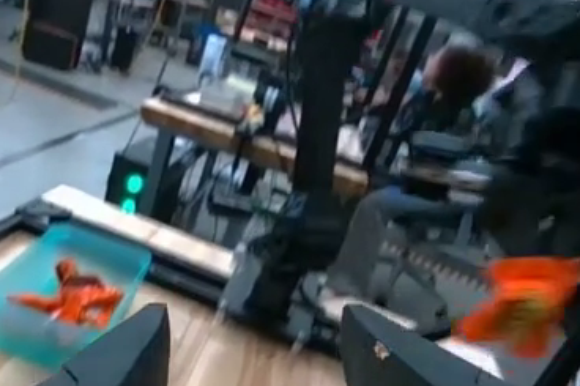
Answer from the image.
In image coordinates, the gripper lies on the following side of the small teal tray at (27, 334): right.
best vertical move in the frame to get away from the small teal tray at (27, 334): up
